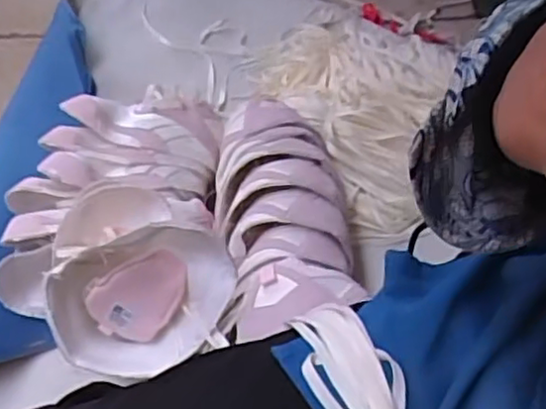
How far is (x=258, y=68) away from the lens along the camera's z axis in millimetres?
1091

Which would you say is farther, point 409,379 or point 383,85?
point 383,85

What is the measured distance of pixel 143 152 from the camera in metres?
0.816

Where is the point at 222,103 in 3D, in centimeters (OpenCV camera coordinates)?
(-8.1, -16.1, 107.2)

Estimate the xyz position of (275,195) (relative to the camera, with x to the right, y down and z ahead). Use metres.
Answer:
(0.003, -0.010, 0.762)

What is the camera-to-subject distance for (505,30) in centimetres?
24.5

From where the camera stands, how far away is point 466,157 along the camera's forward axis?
0.944 ft

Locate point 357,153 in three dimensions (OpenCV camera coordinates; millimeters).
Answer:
(117, -70, 925)

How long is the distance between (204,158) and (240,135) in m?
0.061

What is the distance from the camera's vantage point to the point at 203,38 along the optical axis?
1128 mm

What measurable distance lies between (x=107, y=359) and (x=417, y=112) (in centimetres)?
56.2

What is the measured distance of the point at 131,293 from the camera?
691 millimetres

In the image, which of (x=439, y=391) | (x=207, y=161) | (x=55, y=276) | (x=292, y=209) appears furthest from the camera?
(x=207, y=161)

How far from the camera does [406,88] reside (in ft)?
3.324

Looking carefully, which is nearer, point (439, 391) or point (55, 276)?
point (439, 391)

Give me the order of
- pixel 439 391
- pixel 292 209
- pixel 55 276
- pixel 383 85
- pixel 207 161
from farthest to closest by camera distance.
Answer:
pixel 383 85, pixel 207 161, pixel 292 209, pixel 55 276, pixel 439 391

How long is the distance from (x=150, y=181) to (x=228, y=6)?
21.04 inches

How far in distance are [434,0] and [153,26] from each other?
52.2cm

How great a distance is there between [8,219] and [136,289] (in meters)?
0.210

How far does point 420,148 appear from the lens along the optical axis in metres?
0.267

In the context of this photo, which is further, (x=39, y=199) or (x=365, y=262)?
(x=365, y=262)

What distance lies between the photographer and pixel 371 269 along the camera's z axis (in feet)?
2.896

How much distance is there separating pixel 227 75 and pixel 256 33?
4.02 inches
